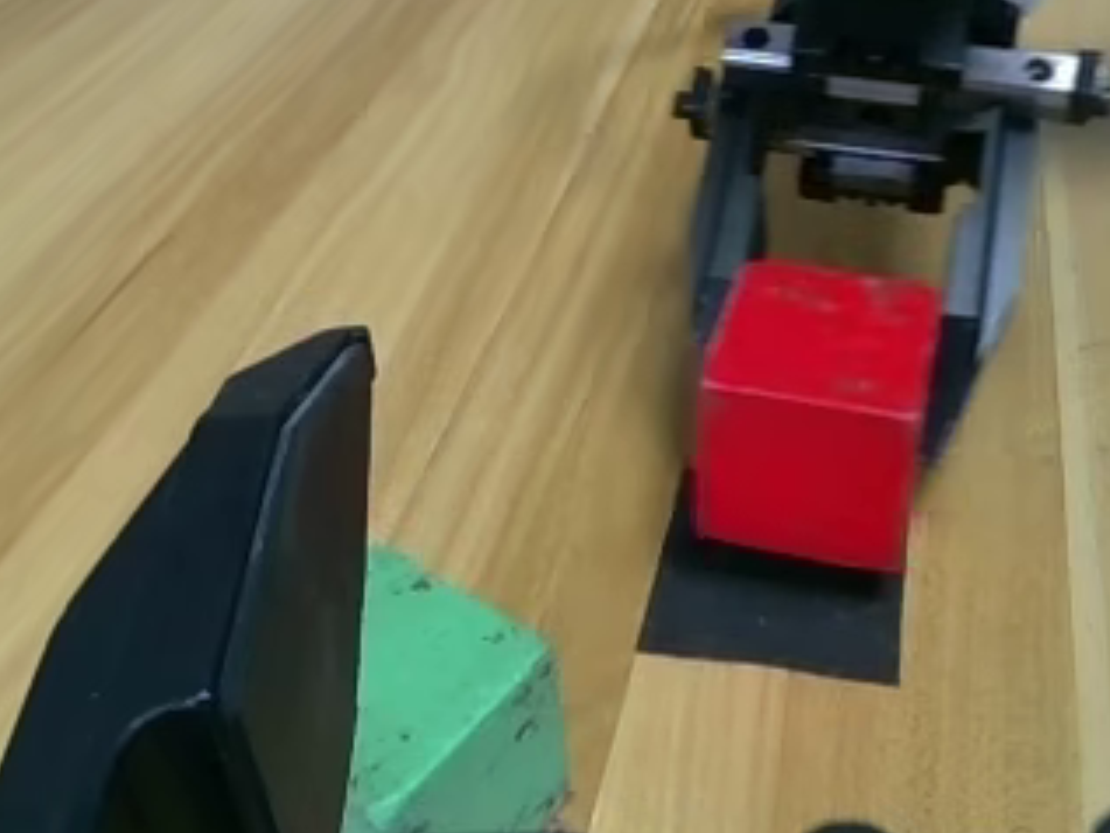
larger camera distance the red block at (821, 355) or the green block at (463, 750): red block
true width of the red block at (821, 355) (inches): 1.5
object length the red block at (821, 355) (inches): 2.2
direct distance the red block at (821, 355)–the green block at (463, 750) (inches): 3.9
